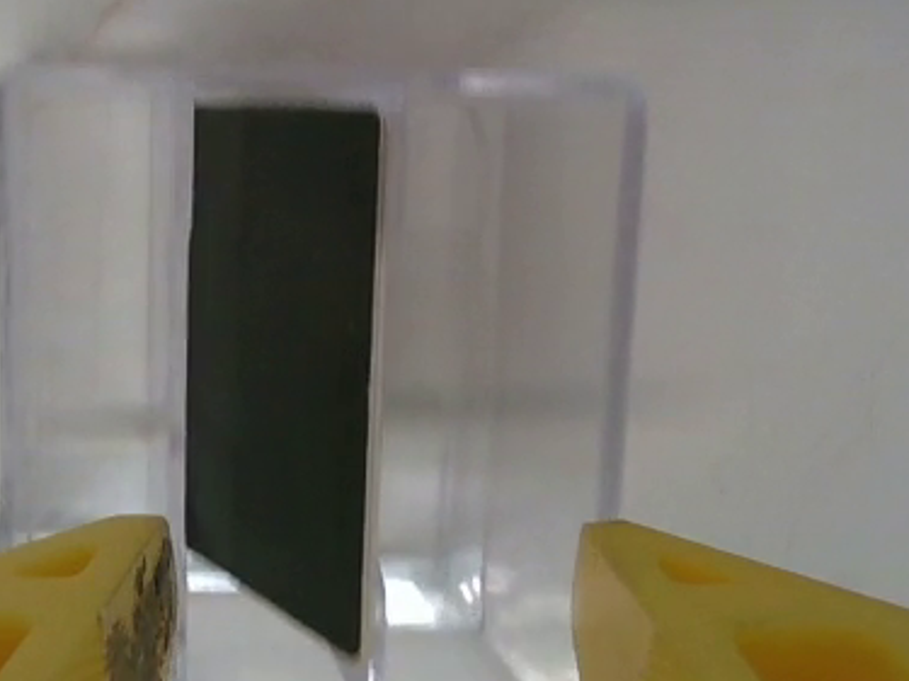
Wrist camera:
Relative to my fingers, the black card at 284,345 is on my left.
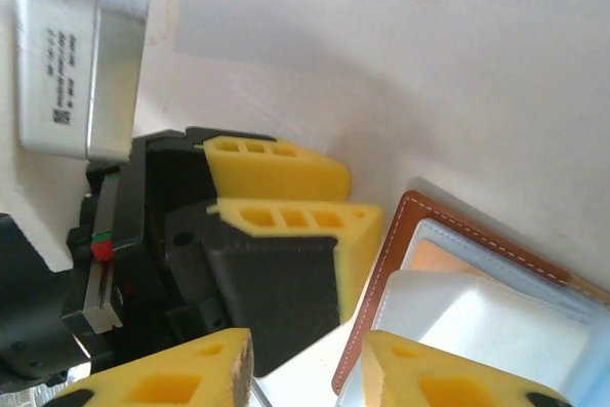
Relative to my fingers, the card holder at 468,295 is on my right.
